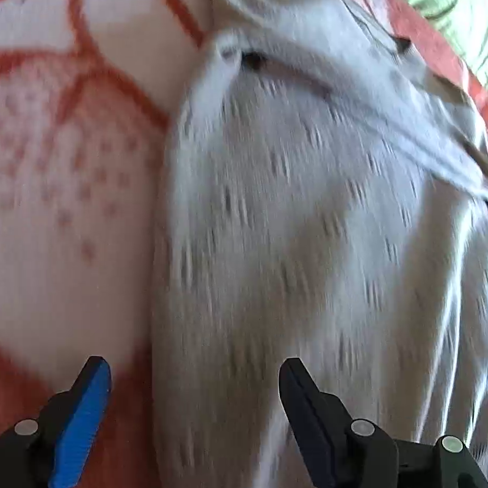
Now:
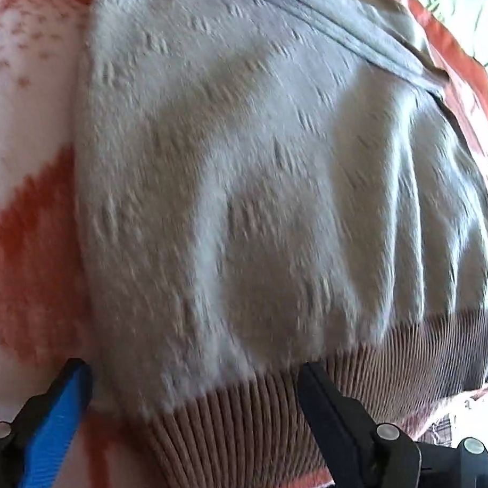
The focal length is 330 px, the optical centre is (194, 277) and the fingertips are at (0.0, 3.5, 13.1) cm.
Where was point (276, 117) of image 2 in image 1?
[345, 299]
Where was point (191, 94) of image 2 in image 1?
[270, 289]
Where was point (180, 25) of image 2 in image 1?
[260, 169]
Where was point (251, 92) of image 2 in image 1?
[326, 272]
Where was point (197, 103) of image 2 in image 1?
[274, 302]
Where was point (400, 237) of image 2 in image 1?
[432, 405]
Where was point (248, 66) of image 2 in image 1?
[326, 230]
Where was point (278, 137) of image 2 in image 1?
[344, 326]
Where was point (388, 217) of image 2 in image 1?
[425, 394]
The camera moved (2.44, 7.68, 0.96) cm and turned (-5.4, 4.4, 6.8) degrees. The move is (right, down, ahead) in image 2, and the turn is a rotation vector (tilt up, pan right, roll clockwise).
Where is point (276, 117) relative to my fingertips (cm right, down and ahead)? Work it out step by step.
Same point in image 1: (345, 299)
Lens distortion: too large to triangulate
Depth ≈ 16.4 cm
Right of the camera ≈ 4.6 cm
Down from the camera ≈ -8.9 cm
From the fingertips = (right, down, depth) - fingertips = (4.6, -8.9, 16.4) - (0.0, 3.5, 13.1) = (4.6, -12.4, 3.3) cm
Between the fingers? no
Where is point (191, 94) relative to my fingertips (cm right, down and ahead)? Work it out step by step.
Same point in image 1: (270, 289)
Lens distortion: too large to triangulate
Depth ≈ 14.5 cm
Right of the camera ≈ -0.1 cm
Down from the camera ≈ -9.1 cm
From the fingertips = (right, down, depth) - fingertips = (-0.1, -9.1, 14.5) - (0.0, 3.5, 13.1) = (-0.1, -12.6, 1.4) cm
Between the fingers? no
